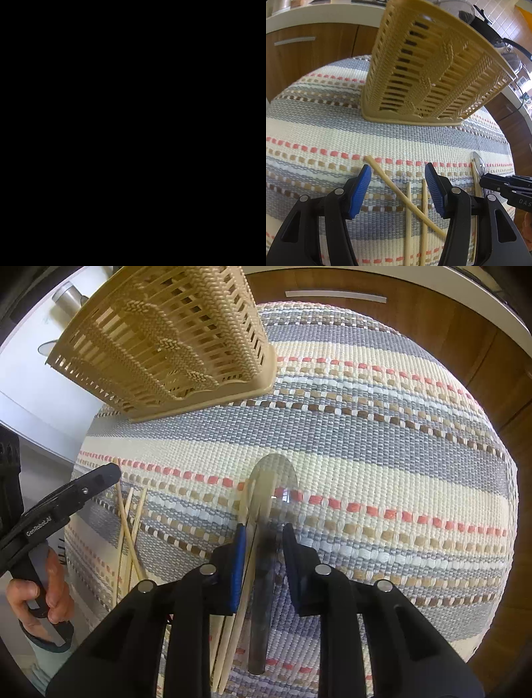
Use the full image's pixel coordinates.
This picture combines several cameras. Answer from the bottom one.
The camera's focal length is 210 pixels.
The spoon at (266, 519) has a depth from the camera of 13.7 centimetres.
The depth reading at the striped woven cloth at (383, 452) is 12.6 centimetres.
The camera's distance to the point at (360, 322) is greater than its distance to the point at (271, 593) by 3.5 centimetres.
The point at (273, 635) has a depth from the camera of 11.3 centimetres.
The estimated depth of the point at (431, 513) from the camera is 10.5 centimetres.
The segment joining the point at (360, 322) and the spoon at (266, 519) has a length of 23.0 centimetres.
